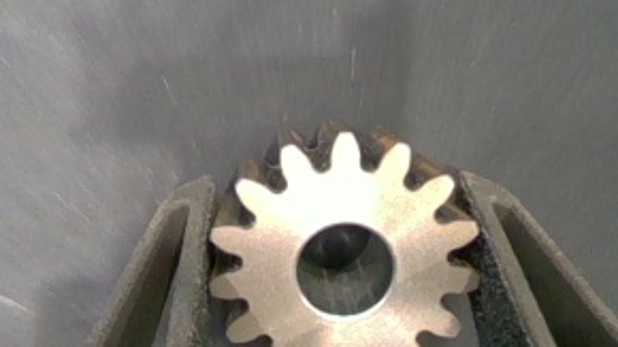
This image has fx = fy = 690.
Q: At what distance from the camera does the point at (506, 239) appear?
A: About 10.0 centimeters.
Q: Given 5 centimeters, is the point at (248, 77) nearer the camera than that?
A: No.
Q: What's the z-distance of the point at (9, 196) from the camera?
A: About 13.1 centimeters.
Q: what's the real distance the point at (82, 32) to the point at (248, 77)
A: About 3.1 centimeters.
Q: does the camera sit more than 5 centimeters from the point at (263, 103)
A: Yes.
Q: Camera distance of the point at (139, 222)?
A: About 13.3 centimeters.
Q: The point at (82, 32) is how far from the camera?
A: About 12.6 centimeters.
